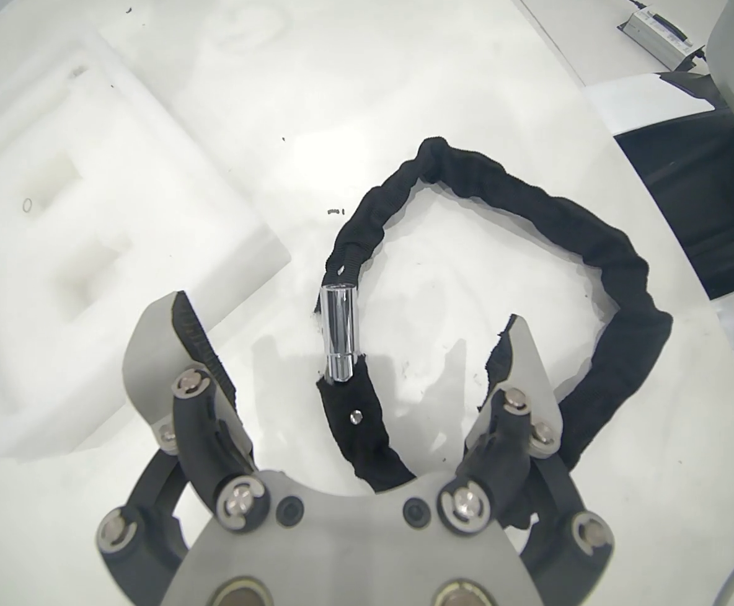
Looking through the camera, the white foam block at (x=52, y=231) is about 18.3 centimetres away.
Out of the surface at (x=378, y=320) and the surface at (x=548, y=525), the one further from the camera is the surface at (x=378, y=320).
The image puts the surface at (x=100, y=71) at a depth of 21.4 centimetres.
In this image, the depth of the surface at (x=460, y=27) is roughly 24.4 centimetres.
